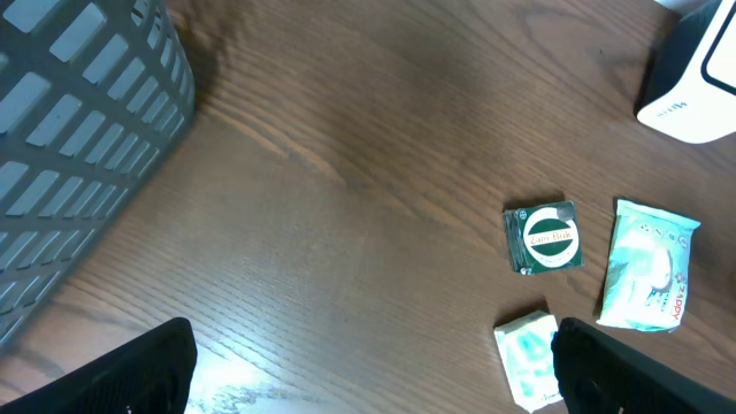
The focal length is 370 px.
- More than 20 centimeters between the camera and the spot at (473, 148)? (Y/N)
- Y.
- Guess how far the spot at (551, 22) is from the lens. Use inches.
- 15.9 inches.
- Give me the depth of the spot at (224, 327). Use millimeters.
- 321 millimeters.
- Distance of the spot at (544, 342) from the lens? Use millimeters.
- 328 millimeters.
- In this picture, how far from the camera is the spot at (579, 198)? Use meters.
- 0.385 meters.
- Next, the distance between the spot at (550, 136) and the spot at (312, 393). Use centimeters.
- 34.3 centimeters.
